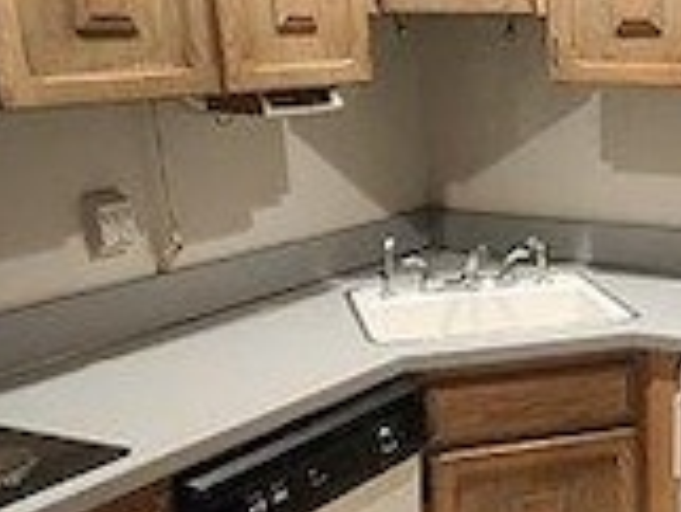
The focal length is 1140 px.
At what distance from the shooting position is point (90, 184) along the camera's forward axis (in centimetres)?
237

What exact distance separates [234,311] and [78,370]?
42 centimetres

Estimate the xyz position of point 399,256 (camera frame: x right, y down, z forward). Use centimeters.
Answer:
(16, 0, 296)

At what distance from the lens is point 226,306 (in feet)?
8.53

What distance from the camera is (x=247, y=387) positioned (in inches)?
80.8

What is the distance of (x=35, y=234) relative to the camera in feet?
7.51

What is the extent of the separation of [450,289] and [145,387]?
805mm

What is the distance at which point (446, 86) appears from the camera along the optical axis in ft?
9.78

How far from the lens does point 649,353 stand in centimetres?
220

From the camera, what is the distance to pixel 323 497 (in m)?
1.98

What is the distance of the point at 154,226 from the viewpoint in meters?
2.46

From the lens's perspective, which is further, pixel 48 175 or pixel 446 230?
pixel 446 230

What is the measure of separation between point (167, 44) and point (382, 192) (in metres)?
1.03

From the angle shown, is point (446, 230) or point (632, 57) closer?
point (632, 57)

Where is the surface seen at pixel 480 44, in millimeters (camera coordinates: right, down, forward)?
(356, -527, 2891)

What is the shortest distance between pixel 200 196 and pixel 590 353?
2.87 feet

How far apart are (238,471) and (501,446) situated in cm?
59

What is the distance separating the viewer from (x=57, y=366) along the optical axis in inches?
89.6

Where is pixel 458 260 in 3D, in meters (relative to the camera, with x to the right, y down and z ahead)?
(0.30, 0.01, 2.91)

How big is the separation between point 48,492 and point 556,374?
96 centimetres

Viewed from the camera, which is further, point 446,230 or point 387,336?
point 446,230
